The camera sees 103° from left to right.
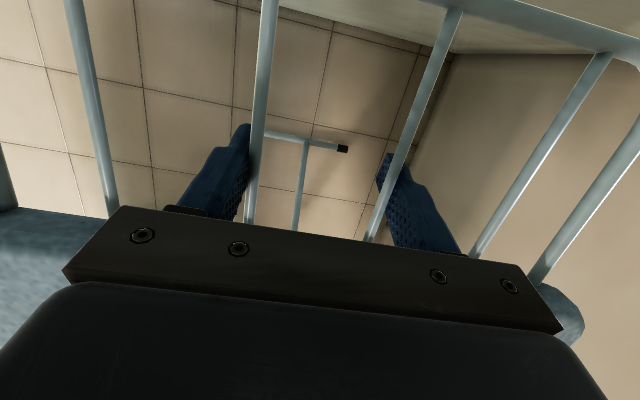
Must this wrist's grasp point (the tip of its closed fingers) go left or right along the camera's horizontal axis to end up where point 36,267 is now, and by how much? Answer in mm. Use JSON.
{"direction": "left", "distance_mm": 131}

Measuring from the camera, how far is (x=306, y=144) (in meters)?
0.95

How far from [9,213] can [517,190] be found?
250mm

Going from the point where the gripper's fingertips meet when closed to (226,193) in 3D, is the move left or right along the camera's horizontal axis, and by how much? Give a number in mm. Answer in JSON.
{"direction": "left", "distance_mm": 34}

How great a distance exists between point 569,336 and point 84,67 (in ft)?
0.94

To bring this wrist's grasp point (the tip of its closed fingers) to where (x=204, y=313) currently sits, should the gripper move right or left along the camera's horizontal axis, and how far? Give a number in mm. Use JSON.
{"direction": "left", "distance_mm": 22}

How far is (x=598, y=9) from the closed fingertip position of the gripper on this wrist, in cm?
37.1

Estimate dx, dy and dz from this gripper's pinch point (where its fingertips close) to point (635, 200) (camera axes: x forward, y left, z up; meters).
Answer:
(0.220, -0.454, -0.027)

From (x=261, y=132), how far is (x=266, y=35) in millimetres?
36

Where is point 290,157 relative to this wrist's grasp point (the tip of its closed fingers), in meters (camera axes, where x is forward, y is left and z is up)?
(0.893, 0.121, 0.146)

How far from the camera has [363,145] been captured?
103.1cm

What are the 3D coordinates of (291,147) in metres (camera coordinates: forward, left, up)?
(1.023, 0.113, 0.209)

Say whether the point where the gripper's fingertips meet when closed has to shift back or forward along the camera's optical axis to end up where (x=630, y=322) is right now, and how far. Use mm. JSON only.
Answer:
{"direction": "forward", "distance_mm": 205}

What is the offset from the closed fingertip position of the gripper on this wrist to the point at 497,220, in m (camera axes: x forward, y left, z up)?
(-0.010, -0.096, -0.038)

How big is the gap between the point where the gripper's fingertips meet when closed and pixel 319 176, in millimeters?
943

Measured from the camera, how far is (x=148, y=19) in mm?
802

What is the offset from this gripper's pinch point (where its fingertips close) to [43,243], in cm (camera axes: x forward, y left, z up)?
(-3.4, 12.6, -4.6)

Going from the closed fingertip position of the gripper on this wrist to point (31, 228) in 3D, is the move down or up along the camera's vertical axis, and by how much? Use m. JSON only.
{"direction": "down", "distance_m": 0.040}

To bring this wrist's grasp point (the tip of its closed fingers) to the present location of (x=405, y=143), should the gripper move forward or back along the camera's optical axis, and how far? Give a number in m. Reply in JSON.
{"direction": "back", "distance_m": 0.034}

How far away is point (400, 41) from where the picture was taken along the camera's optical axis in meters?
0.86
